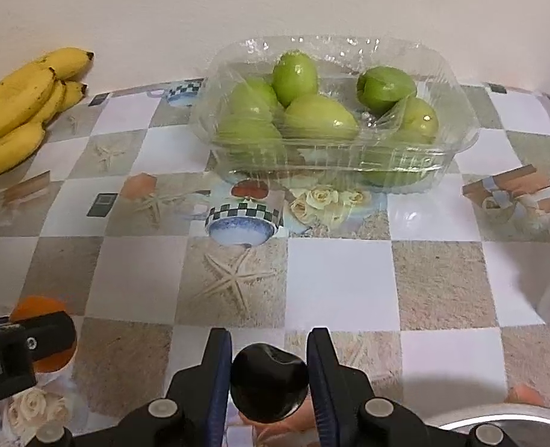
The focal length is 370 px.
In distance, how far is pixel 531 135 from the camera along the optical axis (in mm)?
287

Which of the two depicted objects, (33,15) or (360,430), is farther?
(33,15)

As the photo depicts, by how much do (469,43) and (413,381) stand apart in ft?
1.05

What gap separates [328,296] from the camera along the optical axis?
215 mm

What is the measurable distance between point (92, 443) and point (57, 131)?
377 mm

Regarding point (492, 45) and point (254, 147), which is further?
point (492, 45)

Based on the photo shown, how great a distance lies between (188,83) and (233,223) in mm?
199

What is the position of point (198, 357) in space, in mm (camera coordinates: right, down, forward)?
(-44, 77, 199)

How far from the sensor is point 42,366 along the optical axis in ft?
0.49

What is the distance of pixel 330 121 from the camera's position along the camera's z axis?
253 mm

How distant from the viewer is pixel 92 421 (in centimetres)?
17.8

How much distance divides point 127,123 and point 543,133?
413mm

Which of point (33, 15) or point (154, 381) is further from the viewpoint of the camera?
point (33, 15)

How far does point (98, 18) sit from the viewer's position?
308 millimetres

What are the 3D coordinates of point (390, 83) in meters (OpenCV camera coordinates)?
(0.095, -0.116, 0.279)

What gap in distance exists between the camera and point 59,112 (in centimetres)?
36.0

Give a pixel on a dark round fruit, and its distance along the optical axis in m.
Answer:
(268, 388), 0.112 m

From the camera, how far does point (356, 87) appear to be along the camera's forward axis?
0.30m
